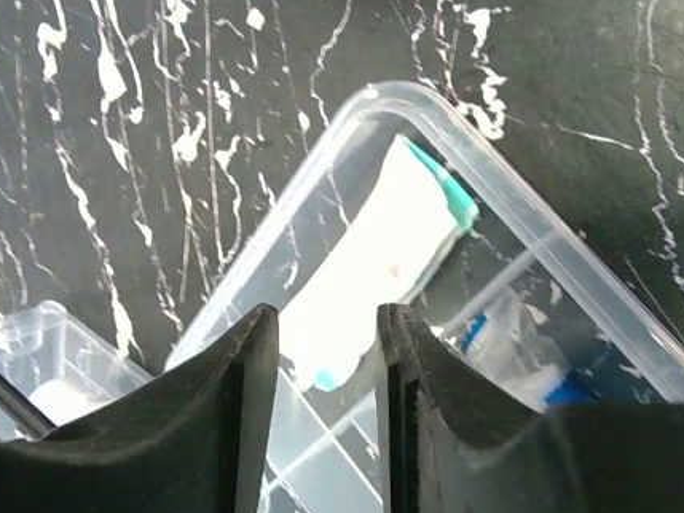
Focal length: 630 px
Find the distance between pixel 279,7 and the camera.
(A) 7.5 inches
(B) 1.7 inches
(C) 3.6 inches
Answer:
A
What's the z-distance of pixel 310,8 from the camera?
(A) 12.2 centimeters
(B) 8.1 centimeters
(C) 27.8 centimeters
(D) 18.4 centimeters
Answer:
D
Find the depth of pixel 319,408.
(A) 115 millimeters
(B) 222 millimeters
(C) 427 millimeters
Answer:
B
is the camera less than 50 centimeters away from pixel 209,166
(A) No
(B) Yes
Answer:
B
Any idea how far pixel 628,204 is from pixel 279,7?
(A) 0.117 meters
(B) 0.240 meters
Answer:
A
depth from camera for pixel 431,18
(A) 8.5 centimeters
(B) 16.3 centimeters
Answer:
B
